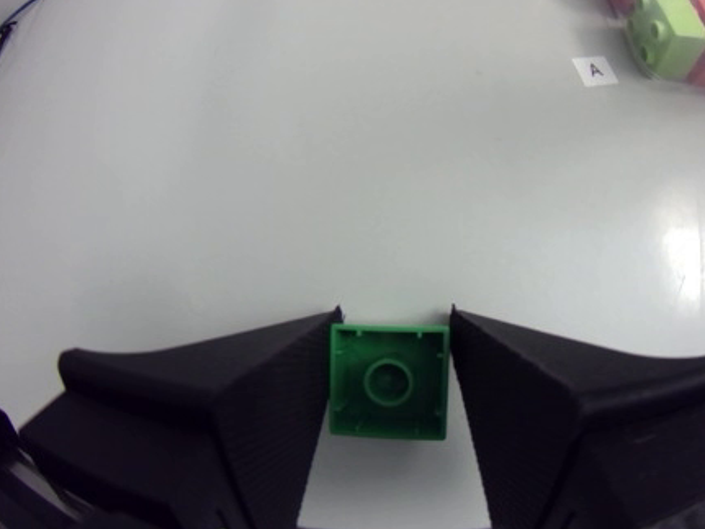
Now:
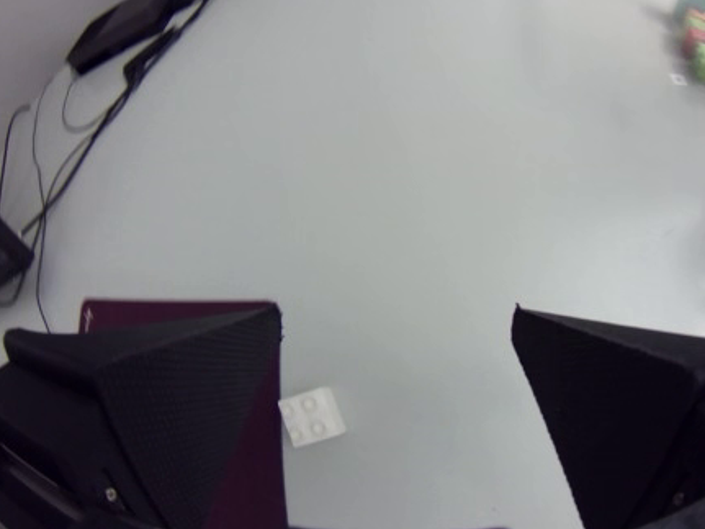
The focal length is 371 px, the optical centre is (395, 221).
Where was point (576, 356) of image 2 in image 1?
on the gripper
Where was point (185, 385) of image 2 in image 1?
on the gripper
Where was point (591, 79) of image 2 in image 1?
[342, 133]
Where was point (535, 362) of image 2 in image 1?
on the gripper
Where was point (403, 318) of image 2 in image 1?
out of view
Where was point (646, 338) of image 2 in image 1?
on the gripper
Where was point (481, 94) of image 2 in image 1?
[125, 236]
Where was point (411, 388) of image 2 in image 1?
out of view
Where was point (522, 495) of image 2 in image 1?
out of view
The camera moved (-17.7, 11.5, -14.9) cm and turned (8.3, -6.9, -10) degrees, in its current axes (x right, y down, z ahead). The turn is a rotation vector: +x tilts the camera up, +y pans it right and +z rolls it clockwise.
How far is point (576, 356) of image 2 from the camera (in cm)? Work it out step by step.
Match in image 1: it moves with the camera, so can't triangulate
Estimated depth ≈ 7.2 cm
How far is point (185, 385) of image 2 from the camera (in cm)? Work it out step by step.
Match in image 1: it moves with the camera, so can't triangulate
Estimated depth ≈ 5.8 cm
